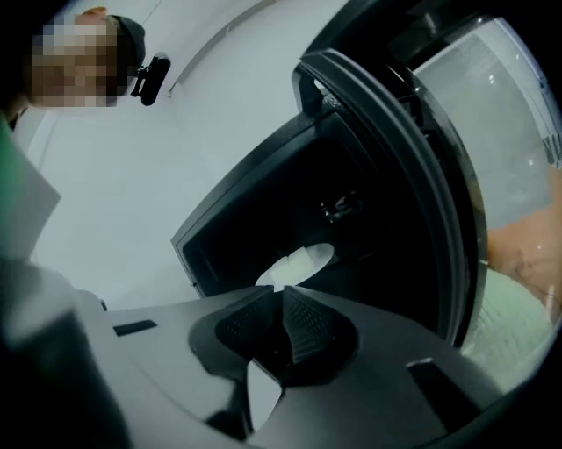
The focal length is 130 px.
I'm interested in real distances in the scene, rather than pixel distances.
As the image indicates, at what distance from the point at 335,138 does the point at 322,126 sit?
0.053 ft

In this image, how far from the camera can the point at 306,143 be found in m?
0.112

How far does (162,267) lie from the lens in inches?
16.48

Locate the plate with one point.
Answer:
[303, 263]

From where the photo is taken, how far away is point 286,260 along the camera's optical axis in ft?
0.730

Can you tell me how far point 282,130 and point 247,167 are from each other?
0.177ft

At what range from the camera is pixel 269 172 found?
0.131 m

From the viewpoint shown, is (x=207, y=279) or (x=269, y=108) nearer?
(x=207, y=279)

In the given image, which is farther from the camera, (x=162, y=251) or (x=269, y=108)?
(x=269, y=108)

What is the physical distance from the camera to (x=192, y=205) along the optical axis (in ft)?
2.184

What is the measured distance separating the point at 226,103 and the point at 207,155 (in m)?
0.370

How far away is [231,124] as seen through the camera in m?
0.672

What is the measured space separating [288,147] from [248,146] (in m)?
0.667

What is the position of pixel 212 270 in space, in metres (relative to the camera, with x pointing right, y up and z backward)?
(-0.150, -0.107, -0.263)

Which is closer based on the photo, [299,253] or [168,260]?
[299,253]

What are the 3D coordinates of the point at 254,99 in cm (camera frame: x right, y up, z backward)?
(-15.2, 70.4, -59.4)

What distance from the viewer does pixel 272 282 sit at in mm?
206

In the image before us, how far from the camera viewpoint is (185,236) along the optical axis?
0.211 meters
